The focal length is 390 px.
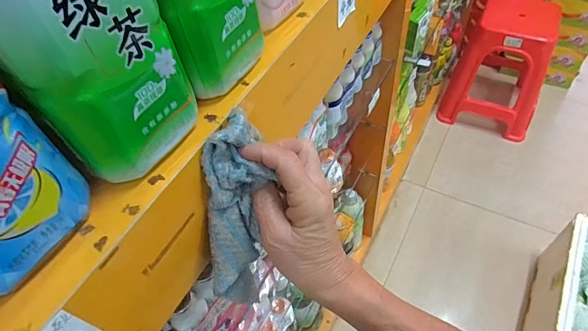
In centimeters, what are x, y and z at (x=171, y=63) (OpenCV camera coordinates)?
(-7.7, -6.4, 25.9)

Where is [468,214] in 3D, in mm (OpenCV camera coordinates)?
(692, 194, 1465)

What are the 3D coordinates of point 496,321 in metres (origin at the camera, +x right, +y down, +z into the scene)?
(0.689, 0.533, 1.233)

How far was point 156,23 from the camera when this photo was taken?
241 millimetres

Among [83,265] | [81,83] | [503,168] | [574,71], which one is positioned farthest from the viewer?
[574,71]

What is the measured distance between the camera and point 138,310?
11.90 inches

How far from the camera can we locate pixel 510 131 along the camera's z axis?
1.692m

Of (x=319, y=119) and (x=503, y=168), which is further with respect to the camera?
(x=503, y=168)

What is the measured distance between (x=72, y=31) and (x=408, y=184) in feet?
4.966

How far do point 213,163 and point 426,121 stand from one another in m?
1.707

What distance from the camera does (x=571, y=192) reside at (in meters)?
1.517

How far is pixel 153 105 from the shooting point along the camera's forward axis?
26.0 centimetres

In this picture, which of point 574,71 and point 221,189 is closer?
point 221,189

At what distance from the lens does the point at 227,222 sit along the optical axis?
32.6cm

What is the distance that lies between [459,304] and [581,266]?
40.7 centimetres

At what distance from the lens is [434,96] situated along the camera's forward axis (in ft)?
6.225

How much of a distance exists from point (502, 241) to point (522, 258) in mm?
91

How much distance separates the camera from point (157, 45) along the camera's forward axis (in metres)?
0.245

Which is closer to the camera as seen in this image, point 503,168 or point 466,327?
point 466,327

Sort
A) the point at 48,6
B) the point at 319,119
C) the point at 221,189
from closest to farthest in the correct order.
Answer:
1. the point at 48,6
2. the point at 221,189
3. the point at 319,119

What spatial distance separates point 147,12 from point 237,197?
0.150 metres

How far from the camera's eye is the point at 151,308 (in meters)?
0.311

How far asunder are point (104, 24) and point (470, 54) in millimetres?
1733
